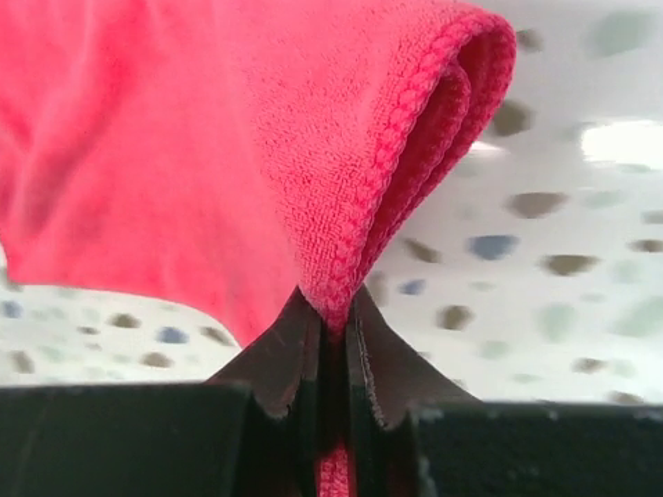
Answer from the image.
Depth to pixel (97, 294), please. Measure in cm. 32.2
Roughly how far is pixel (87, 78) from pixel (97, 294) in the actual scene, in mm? 143
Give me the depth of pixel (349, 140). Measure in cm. 11.7
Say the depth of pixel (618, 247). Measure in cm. 21.7
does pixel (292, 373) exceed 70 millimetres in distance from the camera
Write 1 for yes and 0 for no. 1
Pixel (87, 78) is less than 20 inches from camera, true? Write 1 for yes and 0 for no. 1
